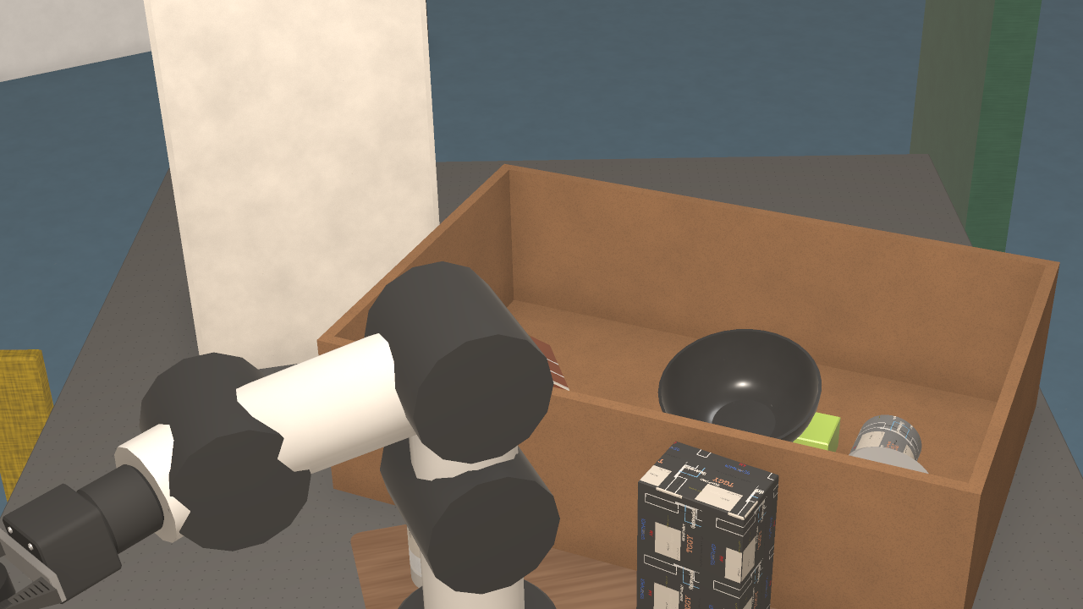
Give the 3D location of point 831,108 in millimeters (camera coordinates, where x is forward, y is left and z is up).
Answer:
(4212, -774, 523)

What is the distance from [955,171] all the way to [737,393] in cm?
112.7

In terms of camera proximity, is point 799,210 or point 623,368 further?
point 799,210

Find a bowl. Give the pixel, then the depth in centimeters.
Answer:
[744,383], 157.1 centimeters

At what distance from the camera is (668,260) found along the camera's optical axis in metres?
1.712

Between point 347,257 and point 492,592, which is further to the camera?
point 347,257

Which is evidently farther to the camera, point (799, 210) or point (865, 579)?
point (799, 210)

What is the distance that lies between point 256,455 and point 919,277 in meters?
0.746

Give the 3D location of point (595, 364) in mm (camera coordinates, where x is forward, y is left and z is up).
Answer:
(1706, -58, -65)

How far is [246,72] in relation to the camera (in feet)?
5.078

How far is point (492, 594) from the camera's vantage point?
124.7cm

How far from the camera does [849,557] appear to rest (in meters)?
1.309

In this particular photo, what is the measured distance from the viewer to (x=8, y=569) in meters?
1.437

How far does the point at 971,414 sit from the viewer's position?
5.282ft

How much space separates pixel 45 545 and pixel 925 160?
1.390m

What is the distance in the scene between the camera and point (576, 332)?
1.762 m

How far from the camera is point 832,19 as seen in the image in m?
4.787

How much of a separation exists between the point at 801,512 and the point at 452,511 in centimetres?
31.5
